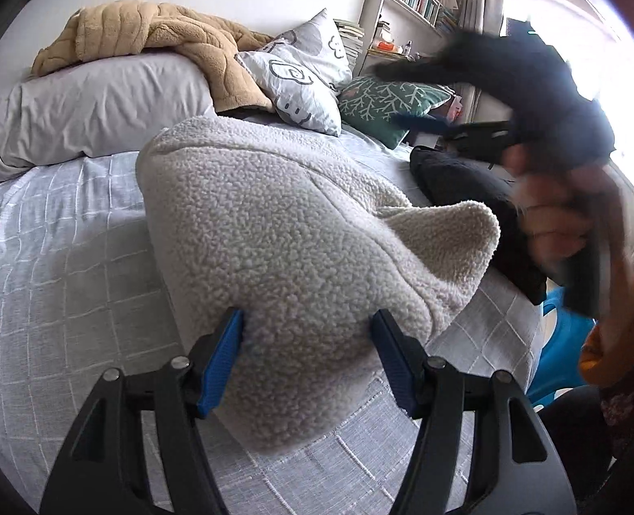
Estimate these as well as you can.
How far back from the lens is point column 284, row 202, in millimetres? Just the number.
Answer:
148
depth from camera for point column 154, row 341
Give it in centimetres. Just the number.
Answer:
15.7
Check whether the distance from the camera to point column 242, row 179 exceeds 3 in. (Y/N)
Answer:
Y
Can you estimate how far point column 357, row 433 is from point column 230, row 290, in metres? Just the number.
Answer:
0.153
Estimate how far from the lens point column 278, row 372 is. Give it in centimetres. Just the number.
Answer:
10.9
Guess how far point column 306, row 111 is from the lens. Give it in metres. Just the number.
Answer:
0.575
